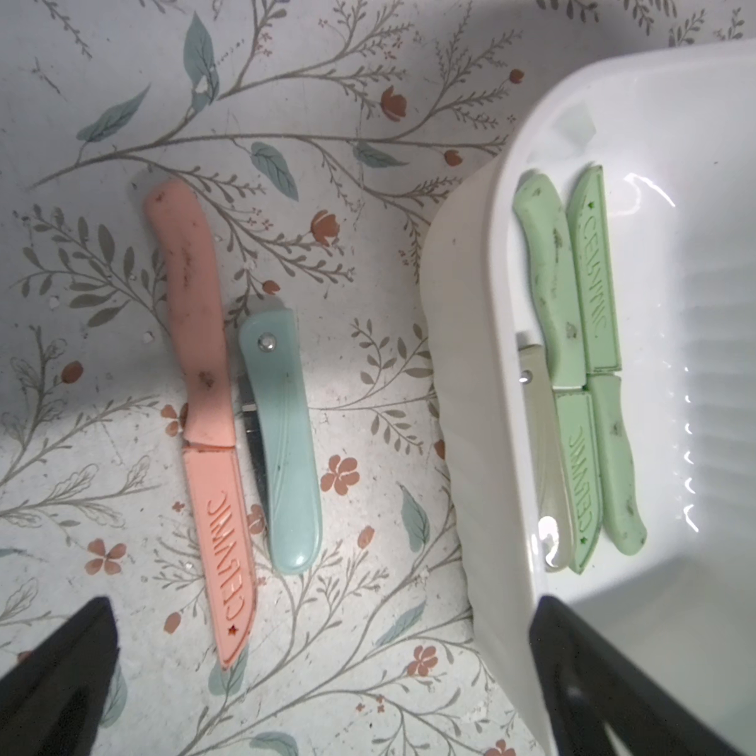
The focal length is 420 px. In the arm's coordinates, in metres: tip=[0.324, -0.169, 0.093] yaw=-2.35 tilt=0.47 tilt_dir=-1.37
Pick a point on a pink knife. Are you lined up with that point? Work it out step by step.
Pink knife: at (201, 368)
Going straight down, the gripper lands at: (273, 506)
Offset right in the picture ≈ -0.025 m
Offset up in the picture ≈ 0.050 m
Picture right, in the arm's axes = (cos(yaw), sin(yaw)) = (cos(-2.35), sin(-2.35)) = (-0.703, -0.711)
Picture up, in the arm's axes = (-sin(yaw), cos(yaw)) = (0.711, -0.703)
Move = offset right · picture right + offset up · picture up = -0.025 · (-0.703, -0.711) + 0.050 · (0.711, -0.703) = (0.053, -0.017) m
New position = tip + move = (0.324, -0.169) + (0.053, -0.017) = (0.377, -0.186) m
Length of the move = √(0.053² + (-0.017)²) = 0.056 m
Lined up (within 0.02 m)? 0.056 ≥ 0.02, so no
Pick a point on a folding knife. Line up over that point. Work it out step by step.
Folding knife: at (283, 445)
Going straight down, the gripper lands at: (273, 506)
Offset right in the picture ≈ 0.004 m
Offset up in the picture ≈ 0.022 m
Picture right, in the arm's axes = (cos(yaw), sin(yaw)) = (cos(-2.35), sin(-2.35)) = (-0.703, -0.711)
Picture up, in the arm's axes = (-sin(yaw), cos(yaw)) = (0.711, -0.703)
Move = offset right · picture right + offset up · picture up = 0.004 · (-0.703, -0.711) + 0.022 · (0.711, -0.703) = (0.013, -0.018) m
New position = tip + move = (0.324, -0.169) + (0.013, -0.018) = (0.337, -0.187) m
Length of the move = √(0.013² + (-0.018)²) = 0.022 m
Lined up to begin with (within 0.02 m)? 0.022 ≥ 0.02, so no
